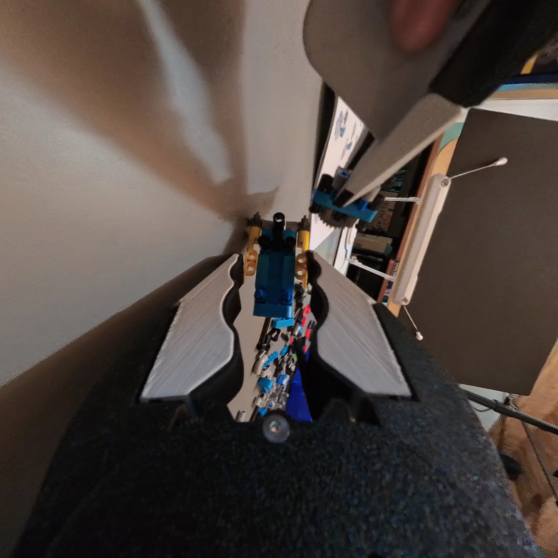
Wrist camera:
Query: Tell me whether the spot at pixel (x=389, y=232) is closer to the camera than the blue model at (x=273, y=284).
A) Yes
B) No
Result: B) No
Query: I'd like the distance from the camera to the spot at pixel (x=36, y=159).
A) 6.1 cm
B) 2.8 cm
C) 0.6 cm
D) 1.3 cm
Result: A) 6.1 cm
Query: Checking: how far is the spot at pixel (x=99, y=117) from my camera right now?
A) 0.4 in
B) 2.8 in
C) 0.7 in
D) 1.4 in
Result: B) 2.8 in
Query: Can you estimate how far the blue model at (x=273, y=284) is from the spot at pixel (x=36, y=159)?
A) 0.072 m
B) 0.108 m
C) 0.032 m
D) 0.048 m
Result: B) 0.108 m
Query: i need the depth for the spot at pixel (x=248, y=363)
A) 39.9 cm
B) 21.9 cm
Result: B) 21.9 cm
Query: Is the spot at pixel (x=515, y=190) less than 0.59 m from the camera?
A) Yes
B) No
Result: A) Yes
